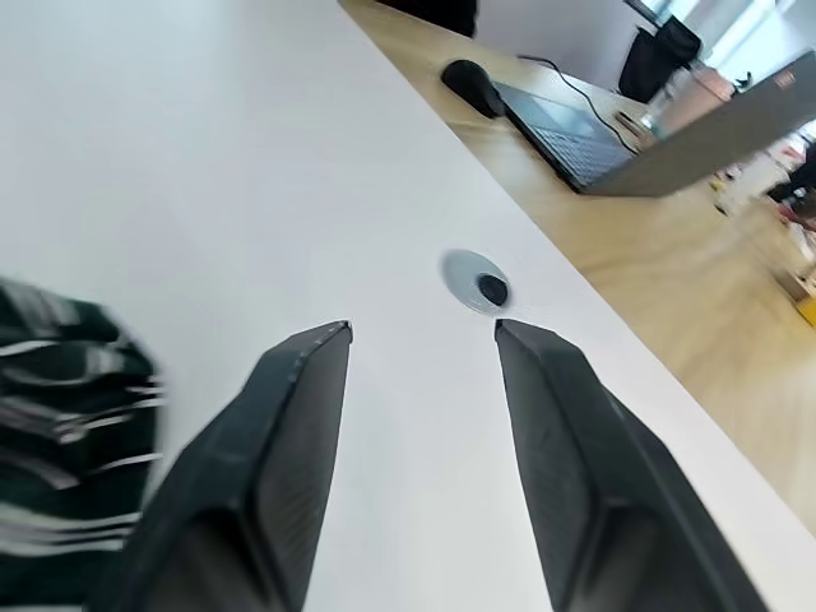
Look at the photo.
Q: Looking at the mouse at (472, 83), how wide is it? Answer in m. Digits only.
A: 0.045
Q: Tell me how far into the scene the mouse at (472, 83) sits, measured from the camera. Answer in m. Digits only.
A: 0.488
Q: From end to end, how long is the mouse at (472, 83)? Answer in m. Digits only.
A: 0.090
